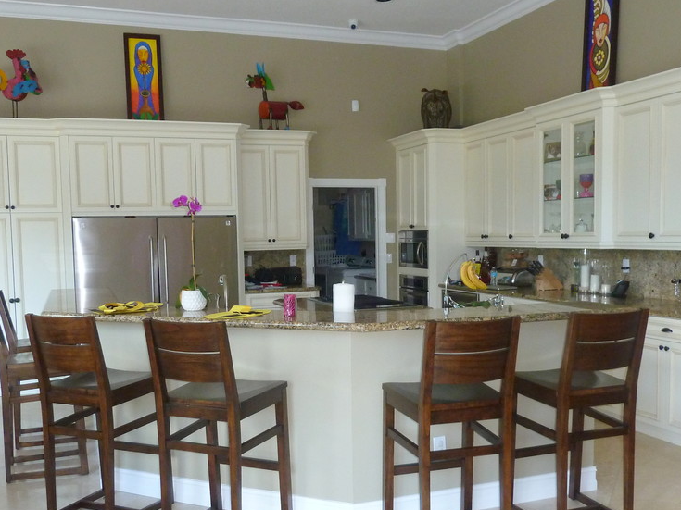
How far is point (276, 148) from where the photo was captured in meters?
6.65

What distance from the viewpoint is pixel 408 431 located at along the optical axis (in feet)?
10.8

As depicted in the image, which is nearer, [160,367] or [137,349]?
[160,367]

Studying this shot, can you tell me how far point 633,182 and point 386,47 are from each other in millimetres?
3563

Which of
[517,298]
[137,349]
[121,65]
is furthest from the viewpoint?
[121,65]

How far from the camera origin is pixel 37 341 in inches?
127

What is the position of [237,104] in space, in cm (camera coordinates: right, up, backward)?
(-106, 156, -692)

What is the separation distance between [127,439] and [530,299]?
3210 millimetres

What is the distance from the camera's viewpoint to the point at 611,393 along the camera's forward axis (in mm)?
2952

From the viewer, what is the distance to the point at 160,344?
2.89 metres

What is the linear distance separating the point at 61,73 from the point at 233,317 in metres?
4.33

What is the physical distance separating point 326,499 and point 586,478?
1442 mm

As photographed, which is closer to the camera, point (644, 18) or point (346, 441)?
point (346, 441)

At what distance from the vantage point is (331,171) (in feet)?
23.7

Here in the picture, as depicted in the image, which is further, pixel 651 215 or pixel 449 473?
pixel 651 215

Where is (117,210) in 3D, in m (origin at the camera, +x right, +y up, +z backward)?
(-2.01, 0.40, -6.07)

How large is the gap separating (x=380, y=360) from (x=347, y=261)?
13.6ft

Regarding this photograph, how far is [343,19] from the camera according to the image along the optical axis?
6.73 metres

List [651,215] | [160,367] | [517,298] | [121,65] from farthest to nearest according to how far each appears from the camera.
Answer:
[121,65], [517,298], [651,215], [160,367]

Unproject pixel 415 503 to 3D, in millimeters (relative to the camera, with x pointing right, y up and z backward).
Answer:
(373, -1230, -3254)

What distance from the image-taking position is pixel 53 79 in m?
6.45

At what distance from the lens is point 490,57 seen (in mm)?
6740

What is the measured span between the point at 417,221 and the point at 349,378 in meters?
3.97
